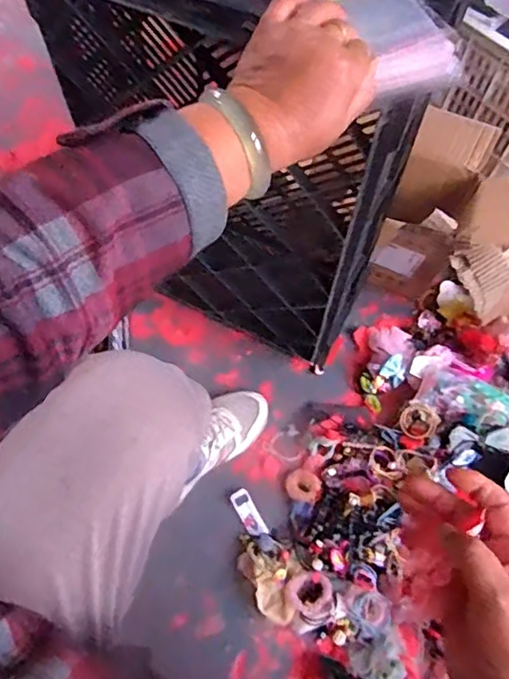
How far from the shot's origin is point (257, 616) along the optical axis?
797mm

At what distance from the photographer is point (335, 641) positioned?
78.5cm

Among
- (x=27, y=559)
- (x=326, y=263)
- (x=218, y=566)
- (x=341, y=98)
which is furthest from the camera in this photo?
(x=218, y=566)

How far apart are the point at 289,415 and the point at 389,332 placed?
9.02 inches

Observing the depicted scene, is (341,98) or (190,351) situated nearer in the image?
(341,98)

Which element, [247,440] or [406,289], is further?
[406,289]

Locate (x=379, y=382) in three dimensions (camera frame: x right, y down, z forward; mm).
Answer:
(208, 68, 936)

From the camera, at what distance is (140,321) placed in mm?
978

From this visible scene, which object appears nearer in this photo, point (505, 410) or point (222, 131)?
point (222, 131)

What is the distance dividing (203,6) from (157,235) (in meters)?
0.26

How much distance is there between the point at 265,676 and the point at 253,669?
0.02 metres

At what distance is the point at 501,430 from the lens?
84.7cm

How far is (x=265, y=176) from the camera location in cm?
36.1

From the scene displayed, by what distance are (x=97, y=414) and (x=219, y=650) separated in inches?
20.33

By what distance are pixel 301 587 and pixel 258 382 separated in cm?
31.2

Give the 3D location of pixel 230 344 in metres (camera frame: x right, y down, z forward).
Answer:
(-0.041, 0.006, 0.976)

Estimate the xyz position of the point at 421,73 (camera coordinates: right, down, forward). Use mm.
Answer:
(121, -194, 392)

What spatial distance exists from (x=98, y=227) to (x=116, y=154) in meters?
0.05

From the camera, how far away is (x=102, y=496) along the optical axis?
0.42 m

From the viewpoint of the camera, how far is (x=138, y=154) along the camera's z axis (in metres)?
0.31

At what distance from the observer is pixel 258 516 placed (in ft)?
2.80

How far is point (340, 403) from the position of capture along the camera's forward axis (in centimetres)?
93.0

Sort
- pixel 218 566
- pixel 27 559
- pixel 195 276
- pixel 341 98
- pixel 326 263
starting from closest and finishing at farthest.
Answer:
pixel 341 98, pixel 27 559, pixel 326 263, pixel 218 566, pixel 195 276
